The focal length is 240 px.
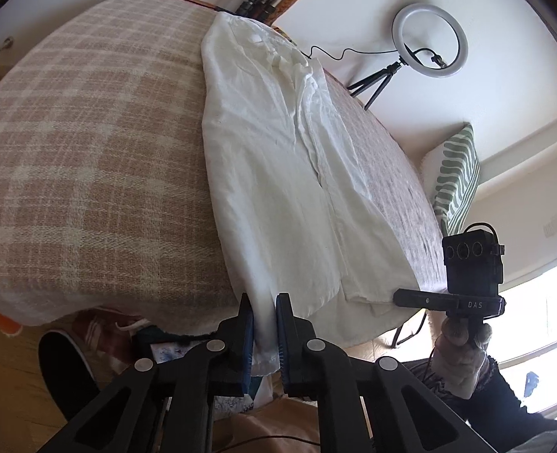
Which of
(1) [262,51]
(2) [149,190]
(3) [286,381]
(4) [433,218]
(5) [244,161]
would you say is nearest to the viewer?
(3) [286,381]

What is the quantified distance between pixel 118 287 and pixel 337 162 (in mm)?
249

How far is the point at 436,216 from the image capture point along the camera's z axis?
0.88 metres

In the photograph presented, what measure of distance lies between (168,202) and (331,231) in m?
0.14

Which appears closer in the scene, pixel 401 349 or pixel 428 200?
pixel 428 200

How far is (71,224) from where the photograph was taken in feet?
0.30

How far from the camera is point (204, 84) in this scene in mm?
202

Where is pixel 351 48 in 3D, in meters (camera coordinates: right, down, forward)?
(0.228, -0.541, 0.535)

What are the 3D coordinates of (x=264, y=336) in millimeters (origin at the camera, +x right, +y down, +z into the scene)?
(-6, 51, 100)

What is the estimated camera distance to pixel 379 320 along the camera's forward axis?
207mm

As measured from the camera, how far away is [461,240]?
241mm

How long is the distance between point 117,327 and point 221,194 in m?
0.38

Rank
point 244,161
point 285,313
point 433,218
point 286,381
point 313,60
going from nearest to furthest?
1. point 286,381
2. point 285,313
3. point 244,161
4. point 313,60
5. point 433,218

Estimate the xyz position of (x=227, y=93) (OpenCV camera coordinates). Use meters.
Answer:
(-0.045, -0.123, 0.188)

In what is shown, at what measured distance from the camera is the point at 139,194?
124 millimetres

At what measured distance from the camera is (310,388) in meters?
0.06

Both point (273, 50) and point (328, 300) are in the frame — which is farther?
point (273, 50)

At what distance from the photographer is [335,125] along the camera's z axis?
1.064ft

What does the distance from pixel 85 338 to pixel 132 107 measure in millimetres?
384

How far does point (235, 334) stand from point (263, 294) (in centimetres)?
3.2

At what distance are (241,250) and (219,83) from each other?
16.6 centimetres

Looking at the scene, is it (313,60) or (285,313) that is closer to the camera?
(285,313)

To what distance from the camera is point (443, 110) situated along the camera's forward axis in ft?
2.45
